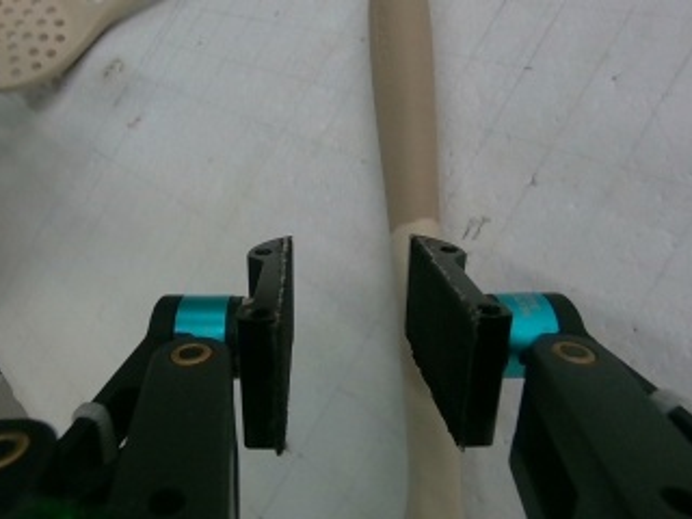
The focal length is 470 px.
[request] How far into the scene is the slotted spatula near (407, 120), counting from the camera in millimetres? Leave out the unit.
[reply] 159
[request] Point (422, 440) is it farther from camera than point (271, 416)? Yes or no?
[reply] Yes
[request] What is the true 3D distance from point (271, 416) to the slotted spatula near (407, 120) in millimetres? Leave out the unit.
[reply] 113
[request] How much distance separates the camera from point (543, 171) in millimetres? Leave out the unit.
[reply] 144
[request] Tell me the distance from the viewpoint to point (647, 247). (in millimetres) Leave out the unit.
[reply] 127
[request] From this vantage point, how far off is point (621, 83) in millimetres? Leave out the unit.
[reply] 142
[request] Depth reading at point (70, 364) in millimetres? Leave out the unit.
[reply] 206
[request] How far do you reckon point (383, 340) is from point (621, 83) in millimetres? Leave out the unit.
[reply] 102
